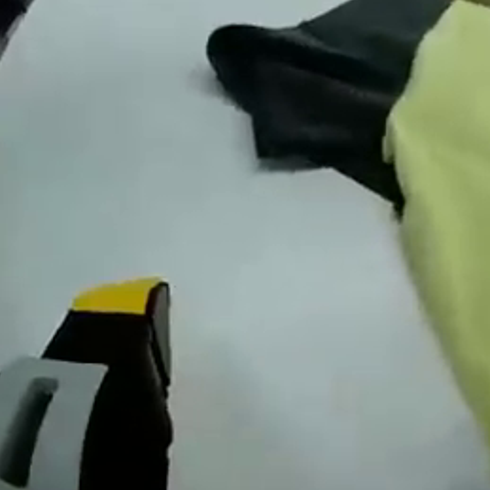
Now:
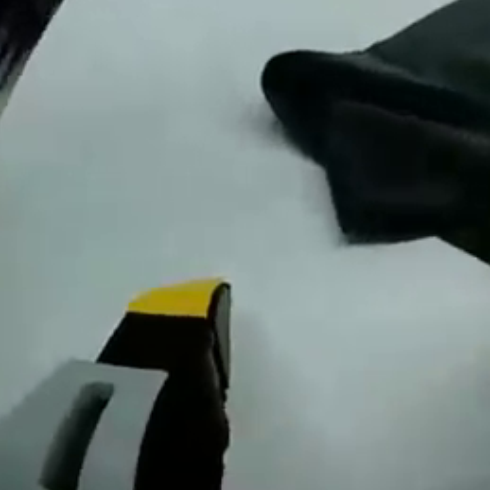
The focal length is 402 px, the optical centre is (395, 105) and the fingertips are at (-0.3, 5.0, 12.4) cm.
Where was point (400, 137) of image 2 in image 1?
[306, 89]
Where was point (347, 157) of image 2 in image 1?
[268, 107]
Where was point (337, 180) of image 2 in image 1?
[259, 125]
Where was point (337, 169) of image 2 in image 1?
[260, 116]
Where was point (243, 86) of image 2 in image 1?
[191, 54]
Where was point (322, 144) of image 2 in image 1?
[251, 97]
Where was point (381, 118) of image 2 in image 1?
[297, 77]
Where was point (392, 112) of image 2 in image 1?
[307, 73]
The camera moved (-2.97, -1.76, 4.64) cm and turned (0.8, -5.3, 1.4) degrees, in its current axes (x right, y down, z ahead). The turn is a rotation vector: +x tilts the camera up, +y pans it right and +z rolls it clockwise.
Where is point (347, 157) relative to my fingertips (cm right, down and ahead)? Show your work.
In image 1: (268, 107)
Lens distortion: small
Corrected for the turn = (268, 107) rotated by (-0.8, 5.3, -1.4) degrees = (308, 115)
Parallax in y = 115 - 157 = -42 px
Pixels from centre = 115 - 105 = 10 px
Depth = (focal length × move down - pixels from centre × move ahead) / parallax = (402 × (-1.76) - 10 × 4.64) / (-42) = (-707.52 - 46.4) / (-42) = -753.92 / (-42) = 18.0 cm
Right of the camera = (x - centre x) × depth / focal length = (347 - 395) × 18.0 / 402 = -2.1 cm
Down from the camera = (y - centre y) × depth / focal length = (157 - 105) × 18.0 / 402 = 2.3 cm
Offset = (right, down, depth) - fingertips = (-2.1, 2.3, 18.0) - (-0.3, 5.0, 12.4) = (-1.8, -2.7, 5.6) cm
Would the fingertips close on that exact spot? no
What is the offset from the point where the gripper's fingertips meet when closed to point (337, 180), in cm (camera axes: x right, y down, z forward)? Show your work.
In image 1: (259, 125)
Lens distortion: small
Corrected for the turn = (259, 125) rotated by (-0.8, 5.3, -1.4) degrees = (300, 133)
Parallax in y = 133 - 180 = -47 px
Pixels from centre = 133 - 105 = 28 px
Depth = (focal length × move down - pixels from centre × move ahead) / parallax = (402 × (-1.76) - 28 × 4.64) / (-47) = (-707.52 - 129.92) / (-47) = -837.44 / (-47) = 17.8 cm
Right of the camera = (x - centre x) × depth / focal length = (337 - 395) × 17.8 / 402 = -2.6 cm
Down from the camera = (y - centre y) × depth / focal length = (180 - 105) × 17.8 / 402 = 3.3 cm
Offset = (right, down, depth) - fingertips = (-2.6, 3.3, 17.8) - (-0.3, 5.0, 12.4) = (-2.3, -1.7, 5.4) cm
Would the fingertips close on that exact spot? no
